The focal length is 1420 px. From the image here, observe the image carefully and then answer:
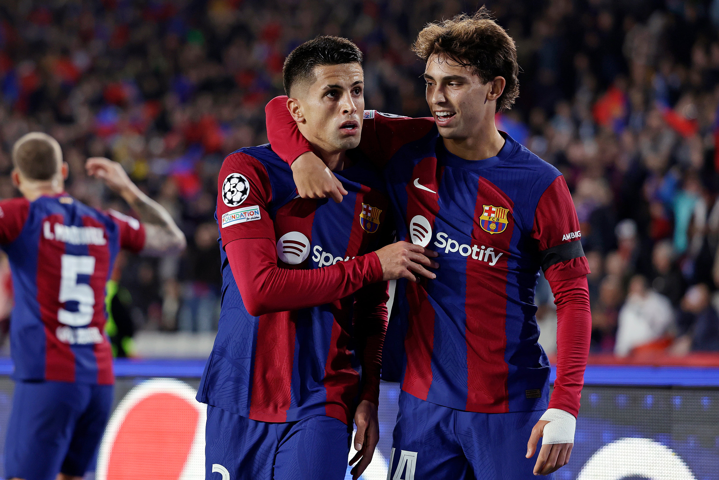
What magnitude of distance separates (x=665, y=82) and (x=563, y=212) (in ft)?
47.1

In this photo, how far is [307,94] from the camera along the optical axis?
5547mm

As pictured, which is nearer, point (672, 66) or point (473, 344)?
point (473, 344)

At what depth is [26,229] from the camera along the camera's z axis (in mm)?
8172

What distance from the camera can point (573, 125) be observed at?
19937mm

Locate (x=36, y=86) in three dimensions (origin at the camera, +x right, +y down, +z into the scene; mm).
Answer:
(-6952, -3293, 30594)

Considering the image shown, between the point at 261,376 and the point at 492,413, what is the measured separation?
2.86 feet

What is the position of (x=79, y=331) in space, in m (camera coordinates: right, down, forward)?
(-1.63, 0.53, 8.30)

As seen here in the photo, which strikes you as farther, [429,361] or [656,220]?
[656,220]

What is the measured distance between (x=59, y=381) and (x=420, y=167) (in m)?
3.22

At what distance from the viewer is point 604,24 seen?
2133 cm

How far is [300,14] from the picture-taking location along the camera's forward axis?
30.3 metres

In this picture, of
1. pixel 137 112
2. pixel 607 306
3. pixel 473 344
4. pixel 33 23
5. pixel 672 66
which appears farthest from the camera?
pixel 33 23

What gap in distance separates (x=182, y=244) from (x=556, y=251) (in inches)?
178

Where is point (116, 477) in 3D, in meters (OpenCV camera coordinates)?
(-1.49, 1.45, 8.70)

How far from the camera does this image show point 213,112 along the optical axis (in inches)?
1086

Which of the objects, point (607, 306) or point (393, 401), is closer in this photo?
point (393, 401)

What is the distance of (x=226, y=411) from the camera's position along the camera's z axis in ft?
17.3

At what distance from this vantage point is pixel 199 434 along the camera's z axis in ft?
27.4

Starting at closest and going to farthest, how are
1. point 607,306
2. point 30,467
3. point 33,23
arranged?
point 30,467, point 607,306, point 33,23

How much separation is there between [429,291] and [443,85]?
813 mm

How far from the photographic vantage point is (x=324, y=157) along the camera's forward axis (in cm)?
566

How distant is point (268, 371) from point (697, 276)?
1084 cm
